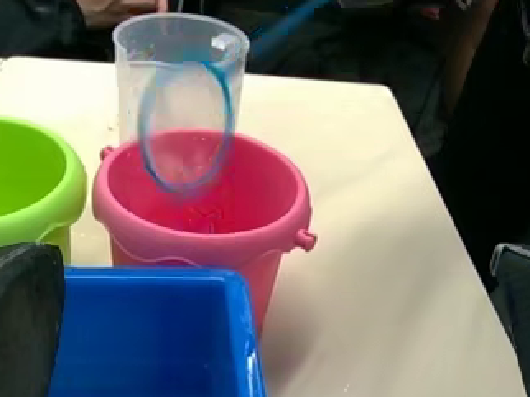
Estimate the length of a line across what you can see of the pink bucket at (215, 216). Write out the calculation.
Actual size ~ 10.6 cm
Edges: (102, 164), (289, 250)
Size in pixels = sqrt((289 - 102)**2 + (250 - 164)**2) = 206 px
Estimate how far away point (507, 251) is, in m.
0.10
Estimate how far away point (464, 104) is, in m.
0.87
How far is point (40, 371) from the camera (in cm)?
8.7
